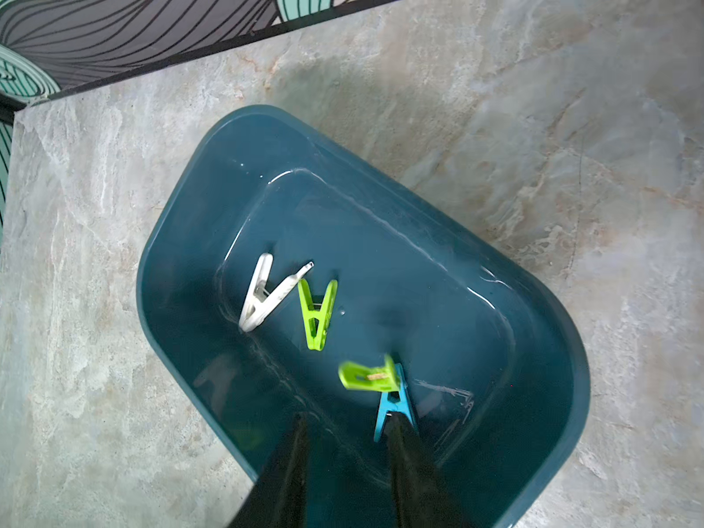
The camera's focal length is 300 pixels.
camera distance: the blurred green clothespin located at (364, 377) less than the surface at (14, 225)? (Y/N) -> Y
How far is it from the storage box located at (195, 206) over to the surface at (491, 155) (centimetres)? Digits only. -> 21.0
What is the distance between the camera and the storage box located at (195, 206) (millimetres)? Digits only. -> 219
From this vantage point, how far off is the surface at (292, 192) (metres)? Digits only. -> 0.226
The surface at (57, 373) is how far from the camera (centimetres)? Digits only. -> 30.3
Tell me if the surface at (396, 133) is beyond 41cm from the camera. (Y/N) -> N
